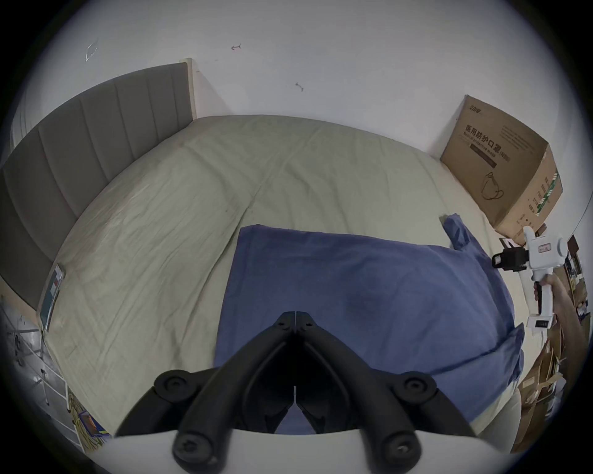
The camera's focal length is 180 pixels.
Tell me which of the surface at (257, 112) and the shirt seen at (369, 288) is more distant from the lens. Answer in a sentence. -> Of the surface at (257, 112) and the shirt seen at (369, 288), the camera is farther from the surface at (257, 112).
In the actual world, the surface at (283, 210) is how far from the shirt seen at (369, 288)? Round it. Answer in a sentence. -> In the real scene, the surface at (283, 210) and the shirt seen at (369, 288) are separated by 19 cm, point to point.
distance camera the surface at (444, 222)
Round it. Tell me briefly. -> The surface at (444, 222) is at a depth of 35 cm.
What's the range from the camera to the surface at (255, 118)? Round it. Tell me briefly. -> The surface at (255, 118) is at a depth of 69 cm.
